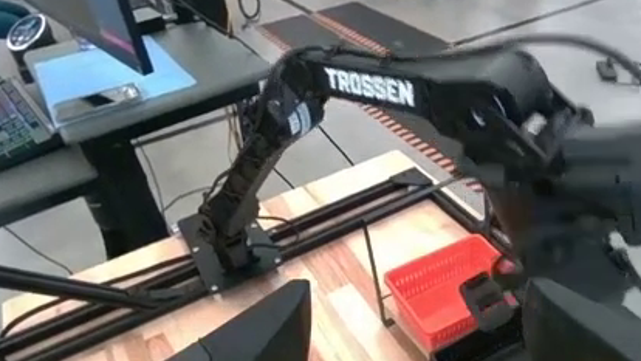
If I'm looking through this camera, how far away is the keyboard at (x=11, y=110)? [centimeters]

130.1 centimeters

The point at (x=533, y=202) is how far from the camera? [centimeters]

36.8 centimeters

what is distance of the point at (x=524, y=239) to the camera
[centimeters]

38.9 centimeters

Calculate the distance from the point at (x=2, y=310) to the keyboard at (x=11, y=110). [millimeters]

639 millimeters

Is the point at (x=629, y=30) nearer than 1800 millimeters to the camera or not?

nope

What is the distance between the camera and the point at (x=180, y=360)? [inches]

2.7 inches

